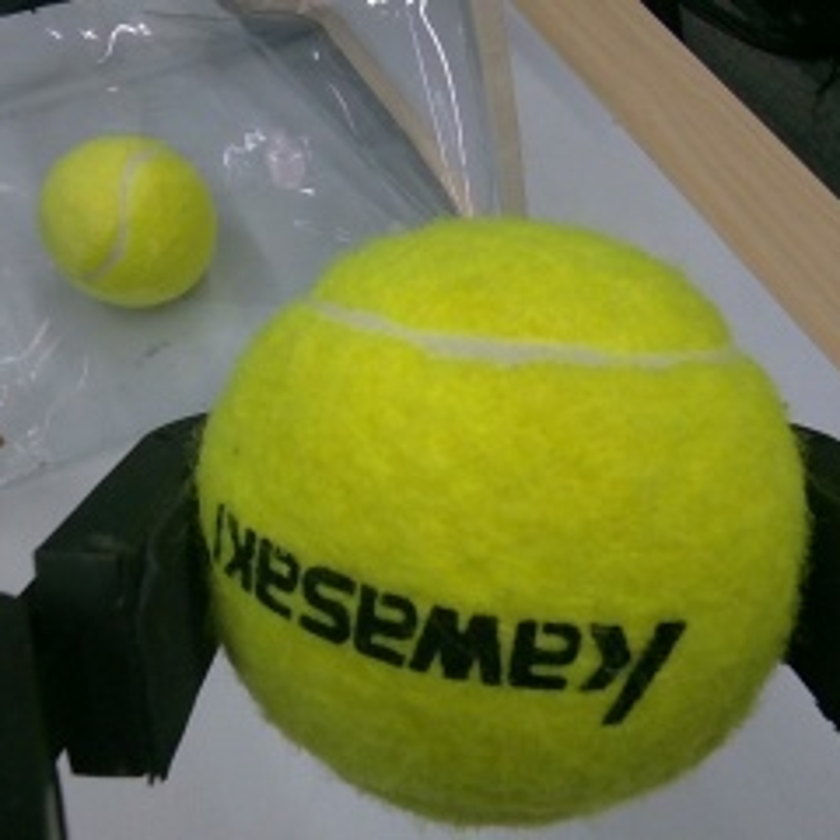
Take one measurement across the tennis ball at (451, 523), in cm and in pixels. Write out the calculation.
Physical size: about 6.0 cm
Opposite edges: (201, 523), (806, 523)
Size in pixels = 806 - 201 = 605 px
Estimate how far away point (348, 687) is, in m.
0.068
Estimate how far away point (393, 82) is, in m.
0.399
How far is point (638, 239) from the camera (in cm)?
36.3
